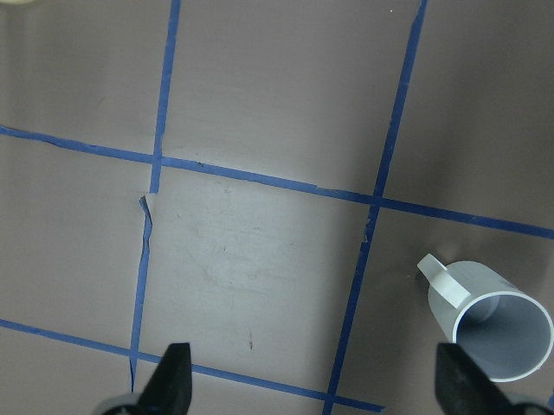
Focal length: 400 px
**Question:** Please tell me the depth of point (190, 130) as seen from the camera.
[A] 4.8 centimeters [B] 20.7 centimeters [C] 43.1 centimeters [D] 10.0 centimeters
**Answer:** C

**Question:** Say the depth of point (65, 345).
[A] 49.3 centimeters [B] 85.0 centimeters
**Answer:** A

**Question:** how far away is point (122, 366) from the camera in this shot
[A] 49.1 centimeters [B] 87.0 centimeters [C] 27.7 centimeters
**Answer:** A

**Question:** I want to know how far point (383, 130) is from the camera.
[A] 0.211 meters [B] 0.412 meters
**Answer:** B

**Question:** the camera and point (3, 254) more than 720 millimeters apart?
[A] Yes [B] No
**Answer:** B

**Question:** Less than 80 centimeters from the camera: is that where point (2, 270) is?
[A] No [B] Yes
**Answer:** B

